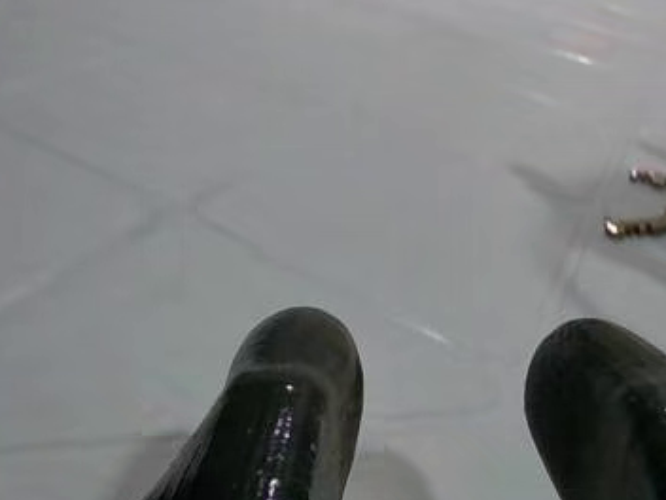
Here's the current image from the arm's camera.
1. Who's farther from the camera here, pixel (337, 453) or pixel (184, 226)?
pixel (184, 226)
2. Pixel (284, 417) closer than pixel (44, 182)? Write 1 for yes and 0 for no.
1
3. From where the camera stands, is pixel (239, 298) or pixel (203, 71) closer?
pixel (239, 298)
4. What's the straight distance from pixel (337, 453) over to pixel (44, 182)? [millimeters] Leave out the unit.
197
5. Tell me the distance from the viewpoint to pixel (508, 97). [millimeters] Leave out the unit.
392
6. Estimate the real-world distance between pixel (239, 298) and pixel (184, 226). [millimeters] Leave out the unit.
41
